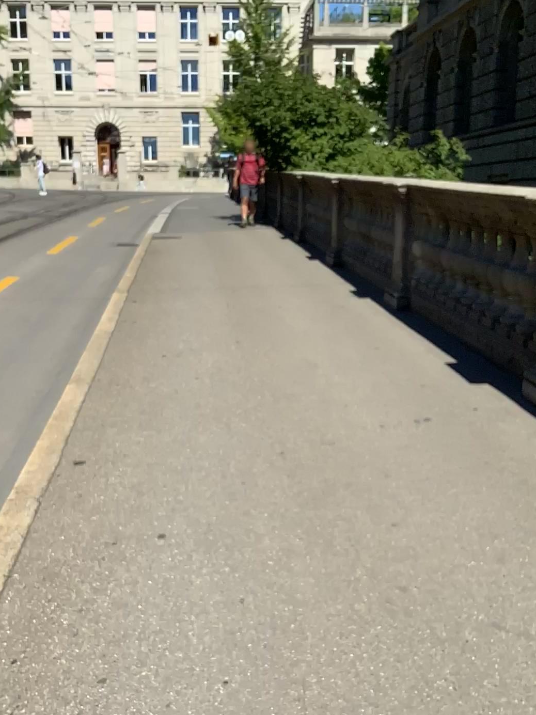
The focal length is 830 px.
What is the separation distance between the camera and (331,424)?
4262 millimetres

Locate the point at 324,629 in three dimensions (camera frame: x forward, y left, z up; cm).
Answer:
(242, -16, -80)

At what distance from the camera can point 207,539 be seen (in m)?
2.99

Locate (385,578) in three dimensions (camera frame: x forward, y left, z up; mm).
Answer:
(2706, -385, -724)

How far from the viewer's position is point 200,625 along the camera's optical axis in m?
2.44

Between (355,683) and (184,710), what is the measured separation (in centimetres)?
45

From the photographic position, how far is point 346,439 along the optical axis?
13.3 ft

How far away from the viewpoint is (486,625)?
7.91 ft

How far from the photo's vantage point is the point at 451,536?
3.00 meters

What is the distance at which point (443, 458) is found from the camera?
3.78 m

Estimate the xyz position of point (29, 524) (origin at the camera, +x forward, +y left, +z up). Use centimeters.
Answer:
(313, 92, -64)

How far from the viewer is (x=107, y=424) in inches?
168

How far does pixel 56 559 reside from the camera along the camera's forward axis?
9.34 feet

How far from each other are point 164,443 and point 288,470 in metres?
0.68
